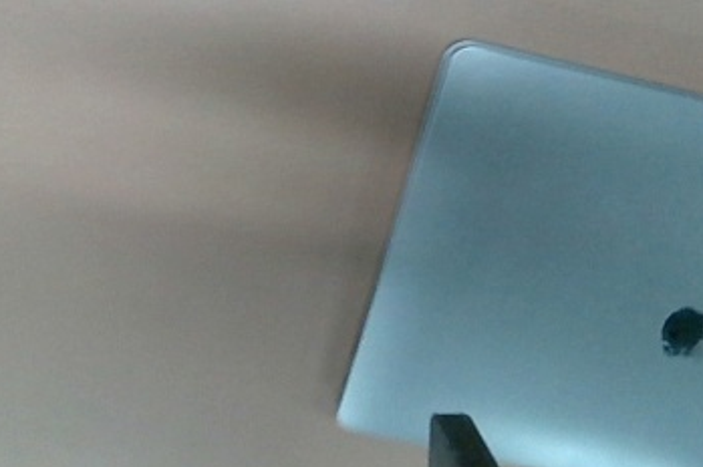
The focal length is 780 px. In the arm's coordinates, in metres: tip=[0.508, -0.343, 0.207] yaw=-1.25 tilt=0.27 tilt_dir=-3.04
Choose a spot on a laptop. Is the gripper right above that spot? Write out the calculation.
Laptop: pixel (637, 270)
Going straight down, the gripper lands at: (255, 113)
Gap right in the image ≈ 0.181 m
Gap up in the image ≈ -0.077 m
Image right, in the arm's axes = (cos(yaw), sin(yaw)) = (cos(-1.25), sin(-1.25)) = (0.315, -0.949)
Image up, in the arm's axes = (-sin(yaw), cos(yaw)) = (0.949, 0.315)
Move = gap right × image right + gap up × image up = 0.181 × (0.315, -0.949) + (-0.077) × (0.949, 0.315) = (-0.016, -0.196) m
New position = tip + move = (0.508, -0.343) + (-0.016, -0.196) = (0.492, -0.539) m
Length of the move = √((-0.016)² + (-0.196)²) = 0.197 m
Lined up (within 0.02 m)? 0.197 ≥ 0.02, so no
